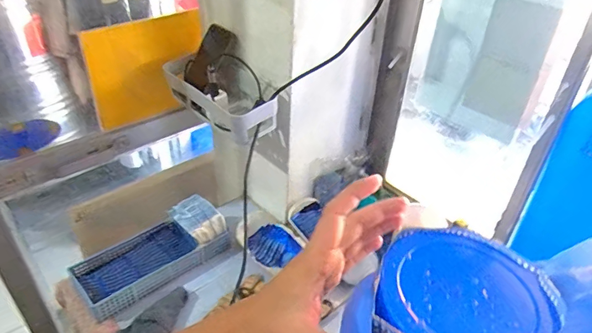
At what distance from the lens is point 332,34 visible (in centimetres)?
76.8

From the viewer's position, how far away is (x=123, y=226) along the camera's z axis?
1.042 metres

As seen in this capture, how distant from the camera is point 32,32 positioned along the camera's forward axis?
1512 mm

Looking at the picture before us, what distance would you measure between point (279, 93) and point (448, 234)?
48.6 centimetres

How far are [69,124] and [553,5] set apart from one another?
1824 mm

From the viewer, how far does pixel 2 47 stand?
148.2 cm

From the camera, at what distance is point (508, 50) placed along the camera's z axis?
702mm

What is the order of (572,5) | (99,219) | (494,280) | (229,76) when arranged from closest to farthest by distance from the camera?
(494,280) < (572,5) < (229,76) < (99,219)

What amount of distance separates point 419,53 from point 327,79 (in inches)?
7.65

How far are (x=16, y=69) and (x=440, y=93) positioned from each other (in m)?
1.506

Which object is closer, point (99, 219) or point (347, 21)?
point (347, 21)

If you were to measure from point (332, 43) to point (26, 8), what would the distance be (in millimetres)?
1212

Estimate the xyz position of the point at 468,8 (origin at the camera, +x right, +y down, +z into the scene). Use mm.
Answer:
(296, -273, 727)

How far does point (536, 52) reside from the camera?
2.213 ft

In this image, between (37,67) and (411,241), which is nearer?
(411,241)

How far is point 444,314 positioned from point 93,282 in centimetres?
72.3

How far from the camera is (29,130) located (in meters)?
0.808

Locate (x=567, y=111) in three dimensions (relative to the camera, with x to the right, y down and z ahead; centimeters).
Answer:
(42.8, -8.7, 66.6)

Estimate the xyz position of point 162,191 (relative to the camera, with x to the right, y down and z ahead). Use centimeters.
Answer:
(-33.8, 6.3, 107.3)

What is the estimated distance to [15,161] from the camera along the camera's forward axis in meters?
0.795

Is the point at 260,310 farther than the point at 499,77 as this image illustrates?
No

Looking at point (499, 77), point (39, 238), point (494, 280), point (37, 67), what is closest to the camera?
point (494, 280)

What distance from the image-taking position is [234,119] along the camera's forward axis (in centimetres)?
73.5
